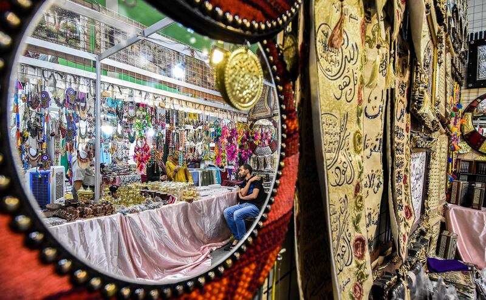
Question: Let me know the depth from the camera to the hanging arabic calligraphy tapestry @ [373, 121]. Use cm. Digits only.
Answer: 113

